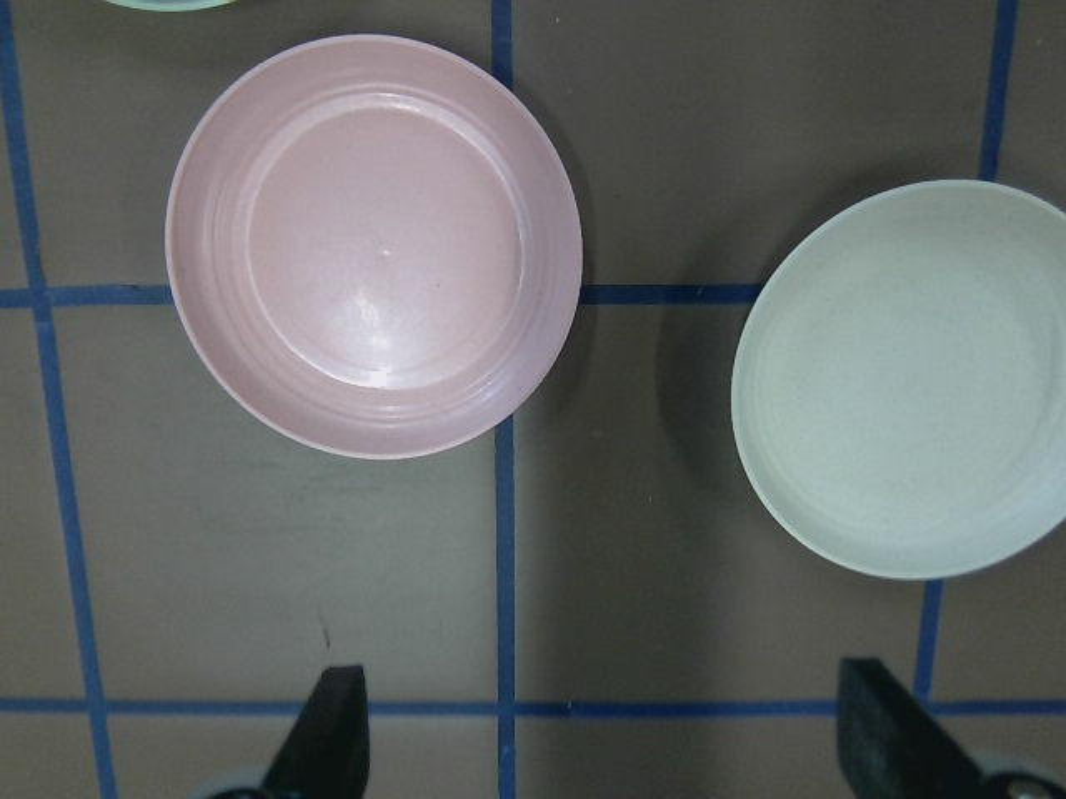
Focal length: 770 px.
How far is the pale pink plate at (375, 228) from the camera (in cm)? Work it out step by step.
True size: about 20.3 cm
Opposite edges: (373, 37), (373, 456)
Apparent size = 456 - 37 = 419 px
Distance = focal length * true size / apparent size = 770 * 20.3 / 419 = 37.3 cm
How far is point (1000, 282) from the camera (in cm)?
38.9
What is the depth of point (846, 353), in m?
0.401
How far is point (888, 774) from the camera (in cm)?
12.5
